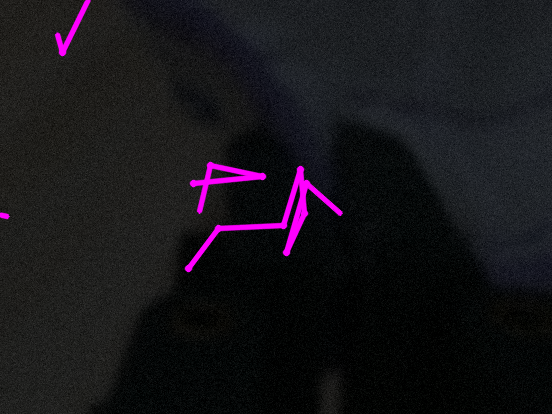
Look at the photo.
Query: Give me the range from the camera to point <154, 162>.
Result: 21cm.
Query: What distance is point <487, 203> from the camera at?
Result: 20cm.
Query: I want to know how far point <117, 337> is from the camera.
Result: 18cm.
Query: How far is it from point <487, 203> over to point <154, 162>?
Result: 8cm.
